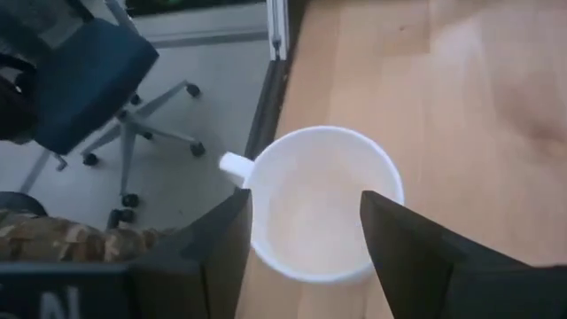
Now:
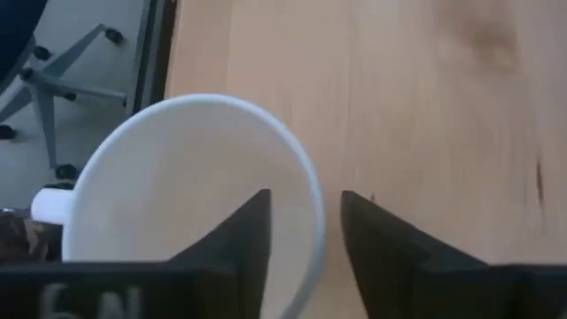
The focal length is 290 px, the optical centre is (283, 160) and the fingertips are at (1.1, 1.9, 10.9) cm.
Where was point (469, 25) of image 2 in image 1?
[526, 119]
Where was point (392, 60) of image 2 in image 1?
[460, 140]
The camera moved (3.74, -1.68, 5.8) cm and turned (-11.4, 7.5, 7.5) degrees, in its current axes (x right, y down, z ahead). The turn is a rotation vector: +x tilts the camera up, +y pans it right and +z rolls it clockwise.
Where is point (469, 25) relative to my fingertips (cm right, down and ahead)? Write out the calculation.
In image 1: (526, 119)
Lens distortion: small, but the shift is too small to rely on once the turn is undone
Depth ~ 18.0 cm
Right of the camera ~ 11.7 cm
Down from the camera ~ -8.5 cm
Offset = (right, down, depth) - fingertips = (11.7, -8.5, 18.0) - (1.1, 1.9, 10.9) = (10.6, -10.4, 7.1) cm
If I closed now, would that point be between the fingertips? no
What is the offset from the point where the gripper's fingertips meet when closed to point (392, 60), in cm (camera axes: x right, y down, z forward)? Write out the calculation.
In image 1: (460, 140)
Lens distortion: small
With the camera's turn undone = (460, 140) rotated by (11.4, -7.5, -7.5) degrees = (410, 64)
Shift in x = 410 - 392 = 18 px
Pixels from centre = 410 - 283 = 127 px
Depth = (focal length * move right - pixels from centre * move ahead) / shift = (290 * 3.74 - 127 * 5.8) / 18 = (1084.6 - 736.6) / 18 = 348 / 18 = 19.3 cm
Right of the camera = (x - centre x) * depth / focal length = (392 - 283) * 19.3 / 290 = 7.3 cm
Down from the camera = (y - centre y) * depth / focal length = (60 - 160) * 19.3 / 290 = -6.7 cm
Offset = (right, down, depth) - fingertips = (7.3, -6.7, 19.3) - (1.1, 1.9, 10.9) = (6.2, -8.6, 8.4) cm
If I closed now, would that point be between the fingertips? no
